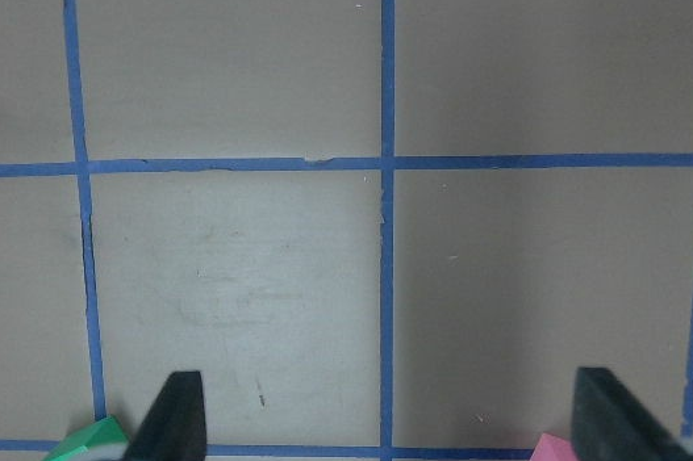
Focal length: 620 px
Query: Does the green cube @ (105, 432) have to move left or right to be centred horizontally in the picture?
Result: right
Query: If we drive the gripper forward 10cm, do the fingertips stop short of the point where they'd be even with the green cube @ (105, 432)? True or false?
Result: true
